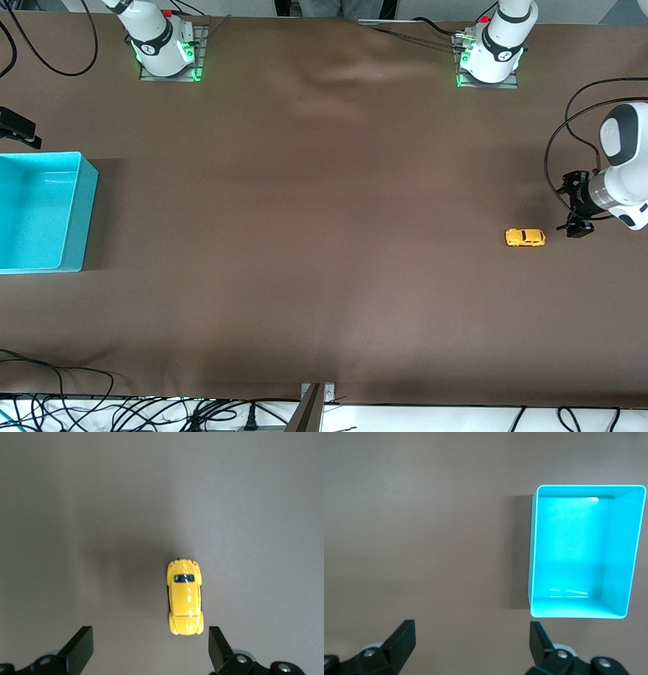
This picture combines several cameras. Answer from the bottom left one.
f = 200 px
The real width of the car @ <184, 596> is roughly 0.043 metres.
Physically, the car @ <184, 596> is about 0.104 metres in length.
